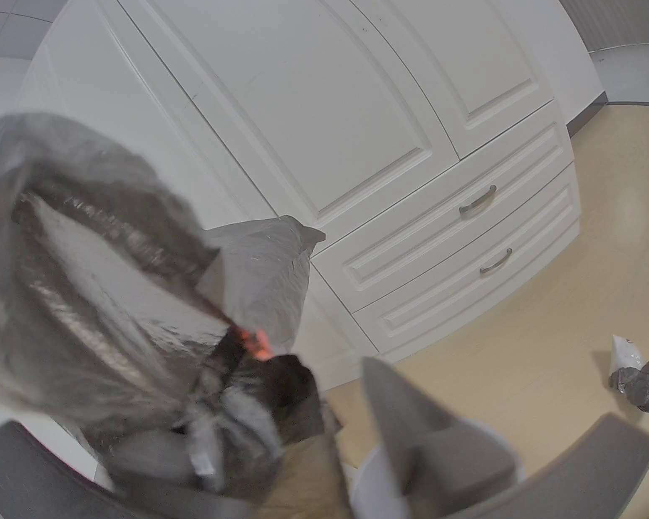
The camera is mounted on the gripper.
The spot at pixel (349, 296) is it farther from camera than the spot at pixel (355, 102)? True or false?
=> true
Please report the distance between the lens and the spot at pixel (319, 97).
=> 35.5 centimeters
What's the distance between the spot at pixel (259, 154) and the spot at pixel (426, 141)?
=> 34.5 centimeters
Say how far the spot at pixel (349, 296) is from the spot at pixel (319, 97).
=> 44.4 centimeters
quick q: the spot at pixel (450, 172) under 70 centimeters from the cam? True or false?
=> true
